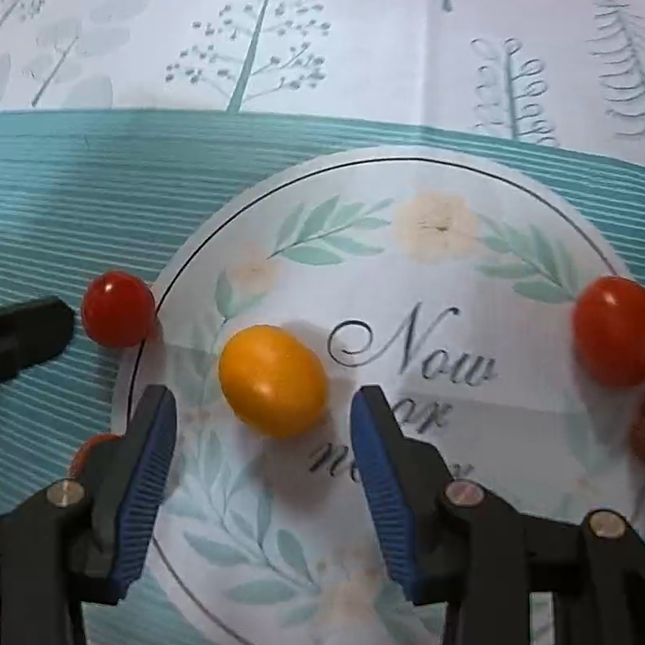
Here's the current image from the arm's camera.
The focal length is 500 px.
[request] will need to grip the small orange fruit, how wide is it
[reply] Around 0.038 metres.
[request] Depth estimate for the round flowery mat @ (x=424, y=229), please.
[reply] Around 0.180 metres.
